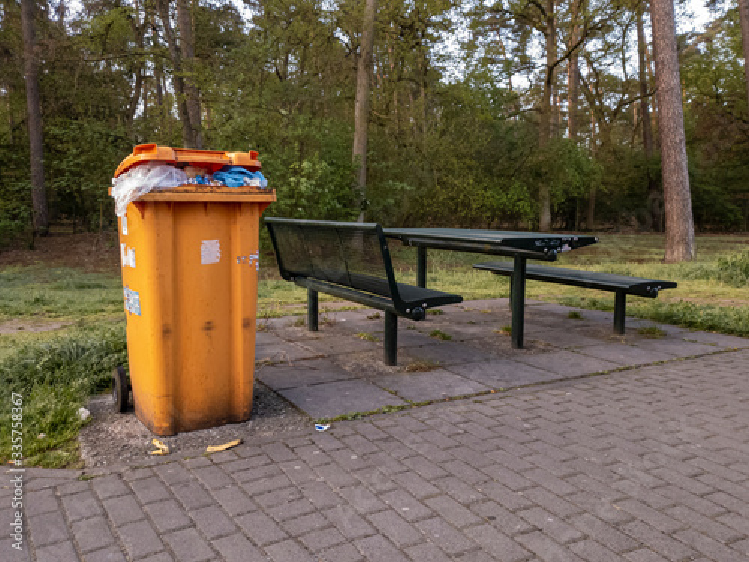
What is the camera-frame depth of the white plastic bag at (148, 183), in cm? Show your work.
Opposite edges: (115, 210), (185, 173)
Real size parallel to the image plane ≈ 39.6 cm
Size in pixels = √((185 − 115)² + (210 − 173)²) = 79 px
Focal length ≈ 620 px
Distance from the camera = focal length × real size ÷ size in pixels = 620 × 39.6 ÷ 79 = 310.8 cm
